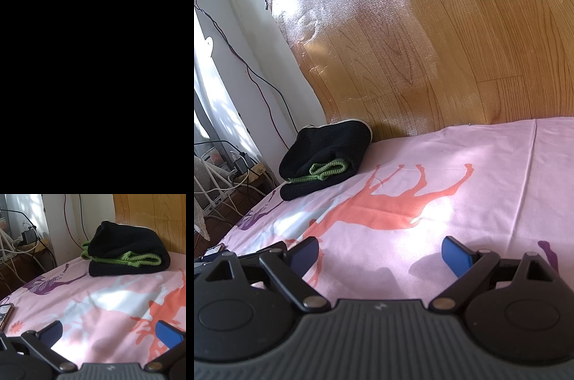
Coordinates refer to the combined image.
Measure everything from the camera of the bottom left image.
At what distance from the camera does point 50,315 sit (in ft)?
0.741

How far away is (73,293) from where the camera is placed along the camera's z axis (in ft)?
0.876

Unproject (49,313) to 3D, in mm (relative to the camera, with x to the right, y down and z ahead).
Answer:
(-71, 43, 229)

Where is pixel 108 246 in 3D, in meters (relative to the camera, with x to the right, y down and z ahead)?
(0.033, -0.092, 0.323)

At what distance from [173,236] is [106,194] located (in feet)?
0.891

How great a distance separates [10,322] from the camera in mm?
228

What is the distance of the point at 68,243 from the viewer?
58.6 centimetres

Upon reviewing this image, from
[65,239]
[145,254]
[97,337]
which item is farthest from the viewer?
[65,239]

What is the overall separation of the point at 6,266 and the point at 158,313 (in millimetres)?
492

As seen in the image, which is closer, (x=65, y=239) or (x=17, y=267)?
(x=17, y=267)

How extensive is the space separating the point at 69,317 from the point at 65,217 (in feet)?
1.544

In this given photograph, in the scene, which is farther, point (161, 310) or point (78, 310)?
point (78, 310)

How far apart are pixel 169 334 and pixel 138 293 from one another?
0.428ft

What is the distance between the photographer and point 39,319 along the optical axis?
220 mm

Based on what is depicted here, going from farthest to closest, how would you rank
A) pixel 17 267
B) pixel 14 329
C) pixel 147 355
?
pixel 17 267
pixel 14 329
pixel 147 355

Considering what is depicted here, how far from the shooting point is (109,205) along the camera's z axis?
464 millimetres

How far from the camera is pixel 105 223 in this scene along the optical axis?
37.7 centimetres

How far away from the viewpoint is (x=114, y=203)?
0.449 meters

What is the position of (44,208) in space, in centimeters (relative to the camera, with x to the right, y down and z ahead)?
(-18.7, -28.7, 47.5)

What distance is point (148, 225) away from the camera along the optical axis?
1.362 feet

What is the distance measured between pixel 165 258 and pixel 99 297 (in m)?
0.157

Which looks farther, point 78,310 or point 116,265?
point 116,265

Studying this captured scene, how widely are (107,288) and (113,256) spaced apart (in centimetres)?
8.5
